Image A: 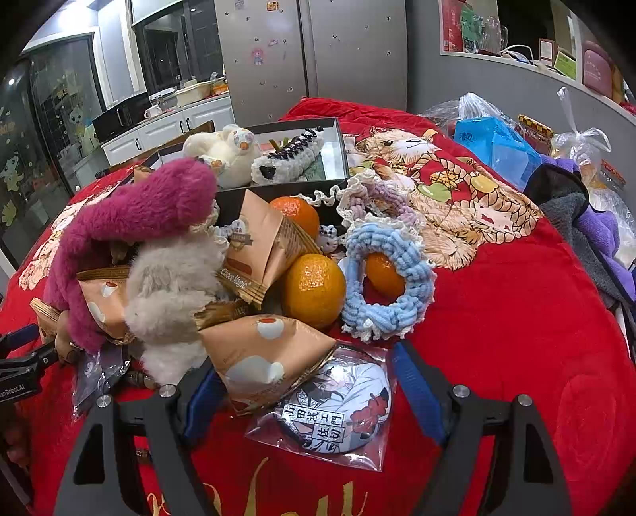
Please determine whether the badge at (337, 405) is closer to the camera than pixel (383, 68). yes
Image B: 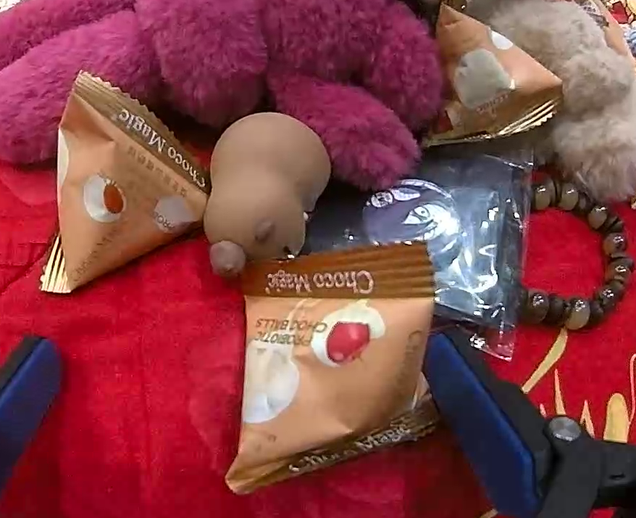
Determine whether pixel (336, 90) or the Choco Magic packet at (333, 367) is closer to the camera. the Choco Magic packet at (333, 367)
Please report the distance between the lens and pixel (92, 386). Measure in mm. approximately 100 mm
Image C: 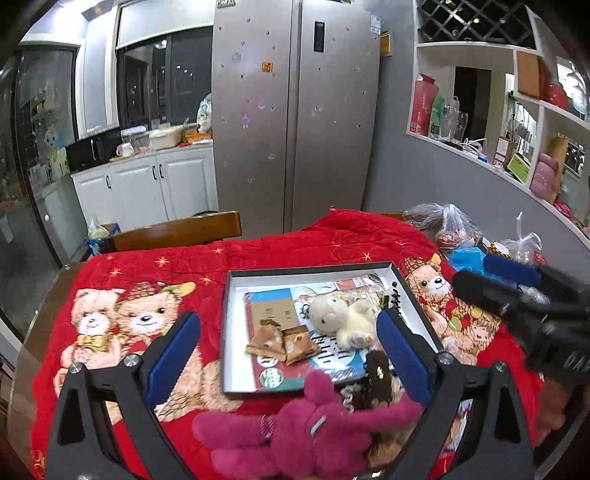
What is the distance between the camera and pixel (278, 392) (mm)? approximately 224 mm
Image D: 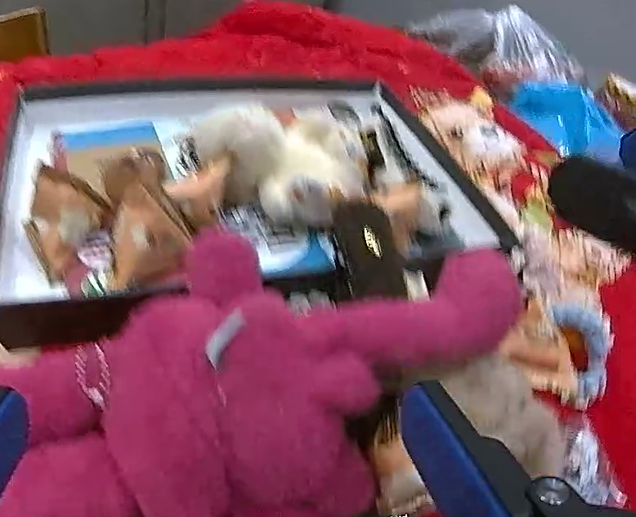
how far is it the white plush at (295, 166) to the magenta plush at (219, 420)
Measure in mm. approximately 176 mm
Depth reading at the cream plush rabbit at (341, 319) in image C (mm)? approximately 290 mm
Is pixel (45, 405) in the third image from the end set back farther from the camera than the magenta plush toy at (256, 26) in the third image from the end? no
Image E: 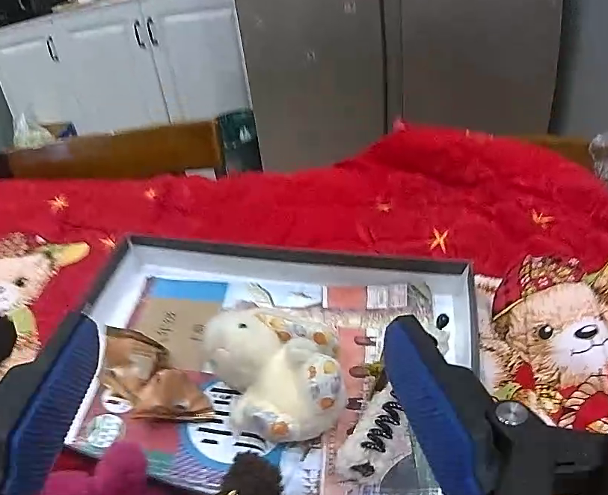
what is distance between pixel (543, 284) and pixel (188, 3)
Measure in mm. approximately 1568 mm
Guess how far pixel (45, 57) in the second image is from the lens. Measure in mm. approximately 113 mm
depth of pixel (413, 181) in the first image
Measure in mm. approximately 230 mm
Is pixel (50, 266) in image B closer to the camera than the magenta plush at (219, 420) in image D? yes
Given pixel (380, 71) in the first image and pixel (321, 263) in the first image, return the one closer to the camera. pixel (321, 263) in the first image
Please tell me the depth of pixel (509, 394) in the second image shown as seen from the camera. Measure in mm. approximately 87 mm
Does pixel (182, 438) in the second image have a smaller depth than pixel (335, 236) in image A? yes
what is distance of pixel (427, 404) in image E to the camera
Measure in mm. approximately 94 mm
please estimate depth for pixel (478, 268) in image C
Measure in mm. approximately 373 mm
